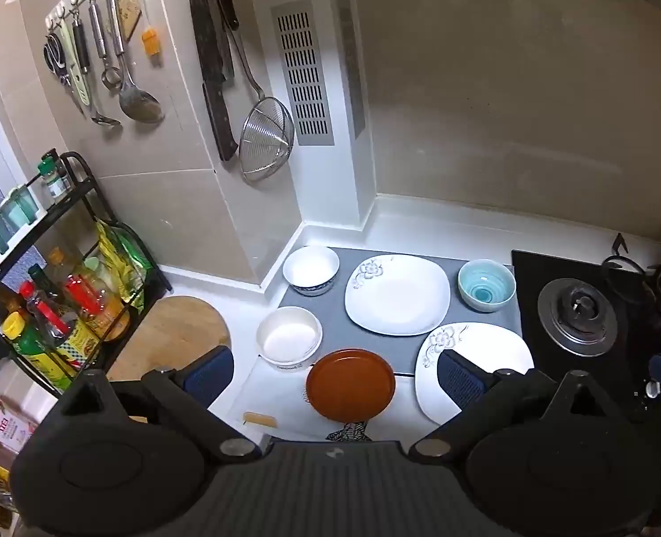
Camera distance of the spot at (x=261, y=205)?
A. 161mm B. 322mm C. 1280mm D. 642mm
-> D
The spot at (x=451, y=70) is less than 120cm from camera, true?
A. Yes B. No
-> A
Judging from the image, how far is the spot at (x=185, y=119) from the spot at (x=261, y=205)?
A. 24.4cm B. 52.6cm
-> A
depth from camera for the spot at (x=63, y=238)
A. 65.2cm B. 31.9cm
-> A
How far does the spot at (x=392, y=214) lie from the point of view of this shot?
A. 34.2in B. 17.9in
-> A
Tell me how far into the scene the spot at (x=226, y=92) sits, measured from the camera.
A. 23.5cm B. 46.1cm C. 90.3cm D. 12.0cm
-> B
